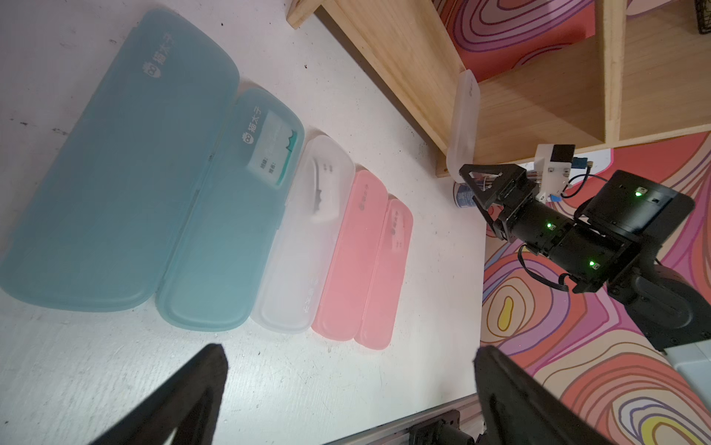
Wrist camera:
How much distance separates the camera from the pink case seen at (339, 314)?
31.6 centimeters
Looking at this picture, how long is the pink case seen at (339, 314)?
21.7 centimeters
